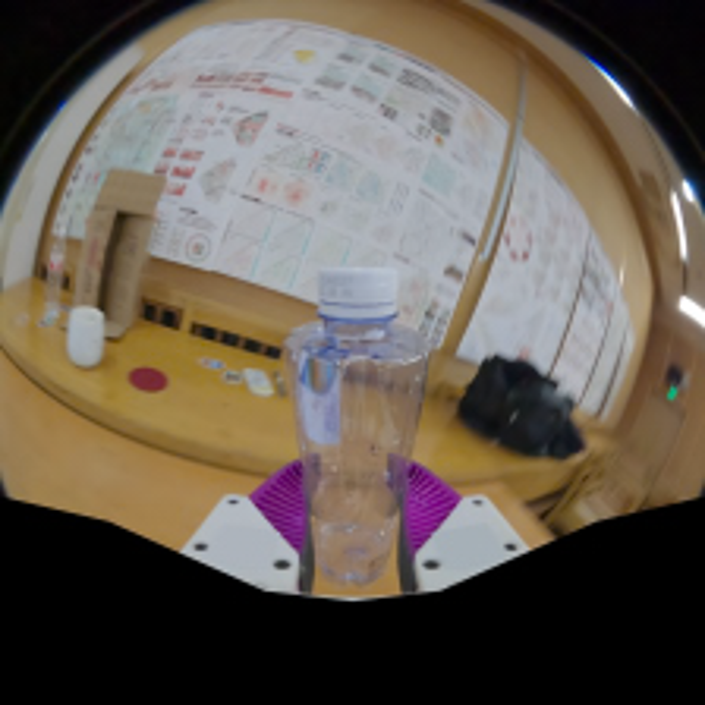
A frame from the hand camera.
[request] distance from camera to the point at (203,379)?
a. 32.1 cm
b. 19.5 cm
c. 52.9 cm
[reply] c
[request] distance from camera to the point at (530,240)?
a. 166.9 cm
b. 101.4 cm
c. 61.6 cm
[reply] b
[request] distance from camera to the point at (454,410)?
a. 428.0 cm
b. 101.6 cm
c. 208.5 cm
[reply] b
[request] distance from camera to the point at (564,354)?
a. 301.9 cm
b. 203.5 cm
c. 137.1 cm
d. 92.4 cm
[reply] c
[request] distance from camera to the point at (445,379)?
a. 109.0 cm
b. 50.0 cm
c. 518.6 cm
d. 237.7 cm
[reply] a
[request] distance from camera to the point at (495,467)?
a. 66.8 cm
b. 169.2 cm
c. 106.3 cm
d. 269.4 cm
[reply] a
